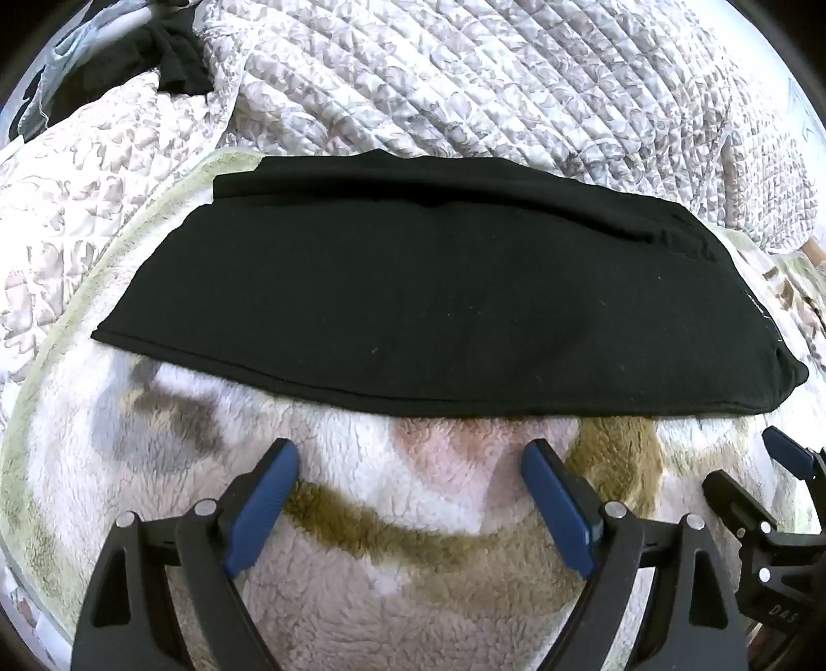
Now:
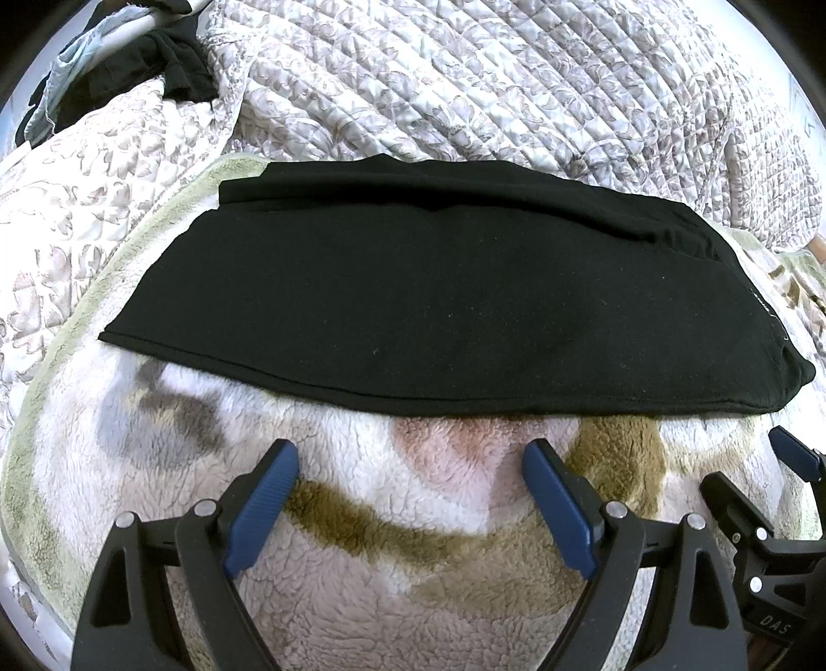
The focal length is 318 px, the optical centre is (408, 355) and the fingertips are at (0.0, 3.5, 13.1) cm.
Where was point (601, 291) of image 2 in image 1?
[600, 292]
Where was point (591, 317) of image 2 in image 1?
[591, 318]
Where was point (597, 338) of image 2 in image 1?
[596, 340]
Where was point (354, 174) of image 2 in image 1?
[350, 169]
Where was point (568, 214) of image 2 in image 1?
[566, 213]
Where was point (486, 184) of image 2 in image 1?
[484, 181]
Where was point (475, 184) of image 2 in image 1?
[473, 180]
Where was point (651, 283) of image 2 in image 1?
[649, 284]
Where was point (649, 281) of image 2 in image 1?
[647, 282]
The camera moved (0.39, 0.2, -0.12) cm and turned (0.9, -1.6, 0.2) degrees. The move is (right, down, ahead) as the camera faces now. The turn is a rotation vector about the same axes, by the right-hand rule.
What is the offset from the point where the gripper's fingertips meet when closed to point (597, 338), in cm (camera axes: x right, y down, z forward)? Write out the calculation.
In image 1: (596, 340)
Lens distortion: too large to triangulate
Depth by eye: about 13.6 cm
Right of the camera: about 9.2 cm
Down from the camera: about -0.8 cm
Offset = (right, down, depth) - fingertips = (9.2, -0.8, 13.6) - (0.0, 3.5, 13.1) = (9.2, -4.3, 0.5) cm
Between the fingers? no
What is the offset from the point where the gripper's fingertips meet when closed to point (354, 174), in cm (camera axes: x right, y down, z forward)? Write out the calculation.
In image 1: (350, 169)
Lens distortion: too large to triangulate
Depth by eye: about 22.5 cm
Right of the camera: about -4.4 cm
Down from the camera: about -14.6 cm
Offset = (right, down, depth) - fingertips = (-4.4, -14.6, 22.5) - (0.0, 3.5, 13.1) = (-4.4, -18.1, 9.4) cm
Between the fingers? no
